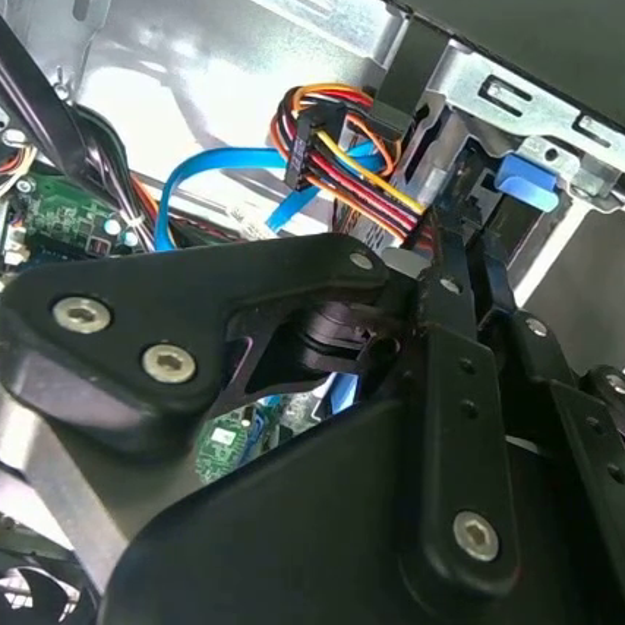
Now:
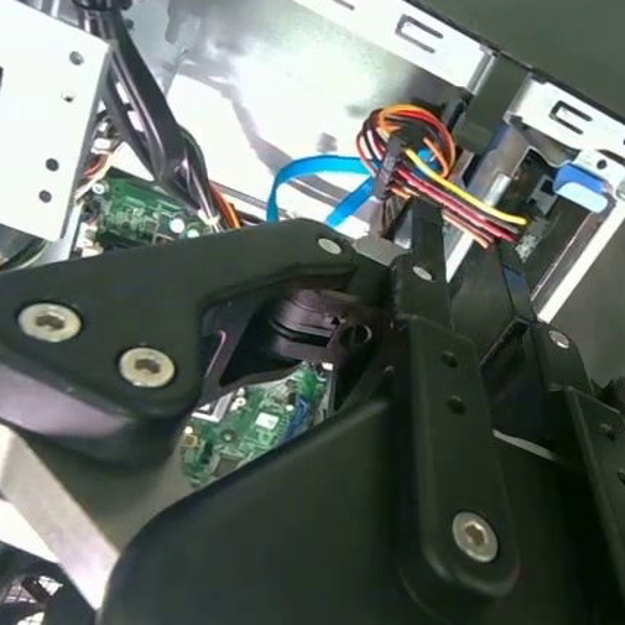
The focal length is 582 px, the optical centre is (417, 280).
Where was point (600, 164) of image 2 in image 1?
[550, 154]
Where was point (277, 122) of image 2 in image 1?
[221, 113]
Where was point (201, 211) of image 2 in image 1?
[122, 211]
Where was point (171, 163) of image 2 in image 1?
[74, 154]
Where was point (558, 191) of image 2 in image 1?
[501, 186]
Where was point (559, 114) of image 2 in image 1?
[491, 92]
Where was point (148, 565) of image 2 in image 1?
on the gripper
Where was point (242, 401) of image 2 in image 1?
hidden
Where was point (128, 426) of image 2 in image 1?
on the gripper
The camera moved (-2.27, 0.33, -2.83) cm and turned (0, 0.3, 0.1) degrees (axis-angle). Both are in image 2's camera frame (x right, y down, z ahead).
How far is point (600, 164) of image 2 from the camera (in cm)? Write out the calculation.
Same point in image 1: (550, 154)
Lens distortion: small
With the camera's turn undone = (550, 154) rotated by (0, -0.3, -0.1) degrees = (547, 154)
Shift in x = 547 - 600 = -53 px
Pixels from centre = 547 - 417 = 130 px
Depth = (focal length · move right - pixels from centre · move ahead) / shift = (582 · (-2.27) - 130 · (-2.83)) / (-53) = (-1321.14 - (-367.9)) / (-53) = -953.24 / (-53) = 18.0 cm
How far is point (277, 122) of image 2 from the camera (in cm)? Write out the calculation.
Same point in image 1: (221, 113)
Lens distortion: small
With the camera's turn undone = (221, 113) rotated by (0, -0.3, -0.1) degrees = (217, 113)
Shift in x = 217 - 277 = -60 px
Pixels from centre = 217 - 417 = -200 px
Depth = (focal length · move right - pixels from centre · move ahead) / shift = (582 · (-2.27) - (-200) · (-2.83)) / (-60) = (-1321.14 - 566) / (-60) = -1887.14 / (-60) = 31.5 cm
